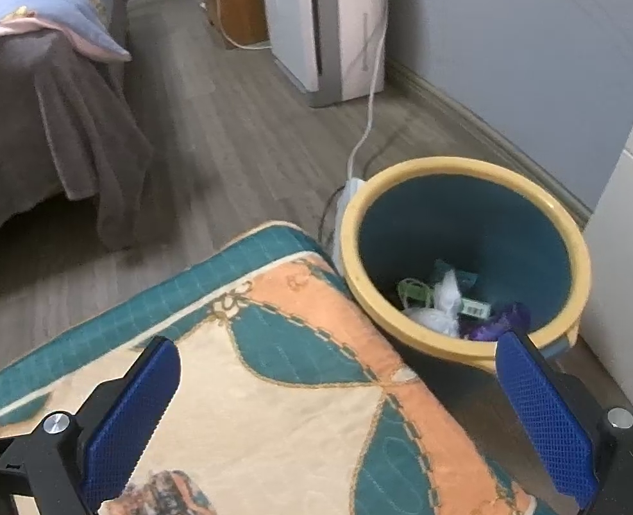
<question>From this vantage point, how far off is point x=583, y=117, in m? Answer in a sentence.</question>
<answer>I'd say 0.546 m.</answer>
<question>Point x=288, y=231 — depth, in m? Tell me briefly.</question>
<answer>Roughly 0.431 m from the viewpoint.</answer>
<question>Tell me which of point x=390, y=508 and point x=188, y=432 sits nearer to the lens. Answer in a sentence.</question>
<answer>Point x=390, y=508 is nearer.</answer>
